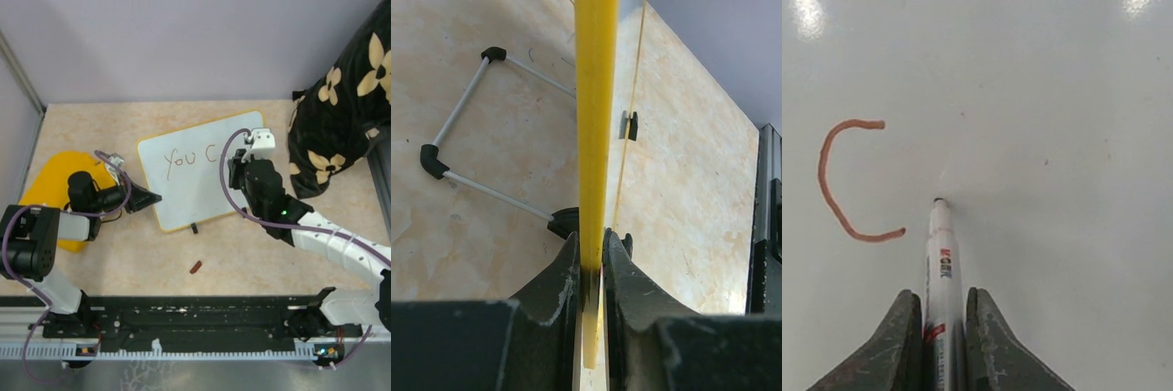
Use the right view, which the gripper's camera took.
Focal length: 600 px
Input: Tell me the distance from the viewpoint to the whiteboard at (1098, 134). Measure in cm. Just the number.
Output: 20.9
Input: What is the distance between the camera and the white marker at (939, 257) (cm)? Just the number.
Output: 16.4
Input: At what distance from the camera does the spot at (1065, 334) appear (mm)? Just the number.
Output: 242
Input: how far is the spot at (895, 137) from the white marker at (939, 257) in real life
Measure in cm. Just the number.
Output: 5.9
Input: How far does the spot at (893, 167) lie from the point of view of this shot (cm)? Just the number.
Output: 21.0
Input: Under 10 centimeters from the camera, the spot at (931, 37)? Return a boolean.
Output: False
